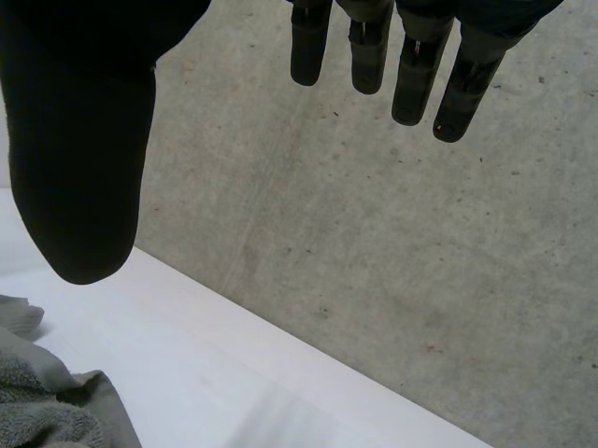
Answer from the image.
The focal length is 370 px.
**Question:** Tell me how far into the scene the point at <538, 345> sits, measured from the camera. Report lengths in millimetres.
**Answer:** 611 mm

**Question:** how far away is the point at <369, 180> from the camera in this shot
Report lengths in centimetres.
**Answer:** 67.2 cm

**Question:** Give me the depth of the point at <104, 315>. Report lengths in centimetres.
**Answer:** 53.8 cm

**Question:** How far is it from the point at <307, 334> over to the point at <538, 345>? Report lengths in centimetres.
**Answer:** 40.0 cm

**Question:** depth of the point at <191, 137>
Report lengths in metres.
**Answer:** 0.769 m

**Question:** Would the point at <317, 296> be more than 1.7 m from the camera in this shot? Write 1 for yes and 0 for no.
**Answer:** 0

